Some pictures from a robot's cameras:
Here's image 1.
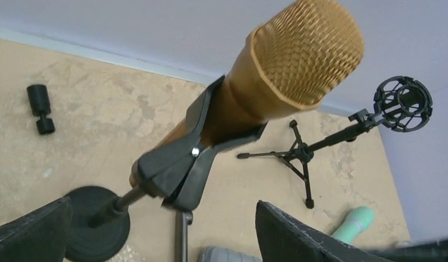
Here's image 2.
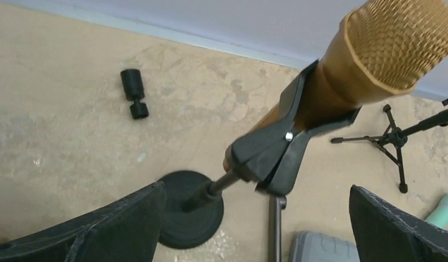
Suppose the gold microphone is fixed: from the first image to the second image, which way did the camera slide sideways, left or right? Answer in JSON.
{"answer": "left"}
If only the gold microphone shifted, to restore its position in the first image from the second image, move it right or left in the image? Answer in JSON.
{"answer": "left"}
